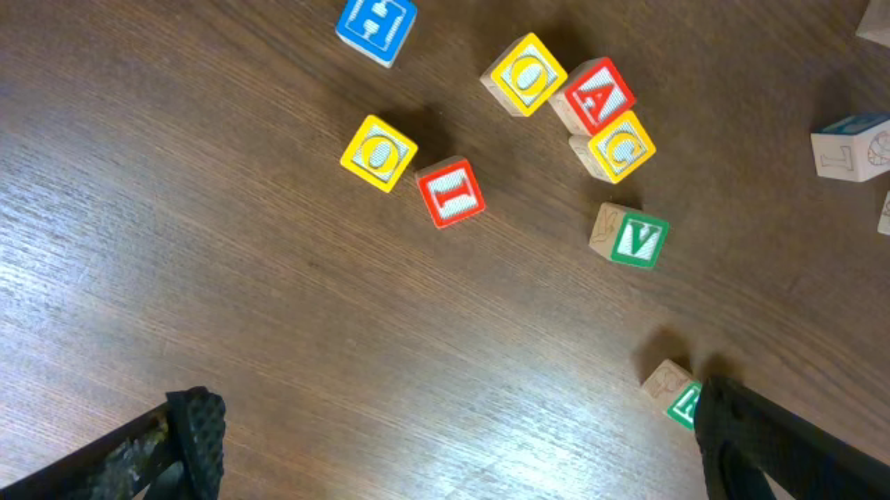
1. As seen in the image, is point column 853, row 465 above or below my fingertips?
below
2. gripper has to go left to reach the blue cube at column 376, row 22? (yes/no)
yes
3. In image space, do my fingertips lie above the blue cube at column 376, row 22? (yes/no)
no
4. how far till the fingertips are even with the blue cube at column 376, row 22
0.172m
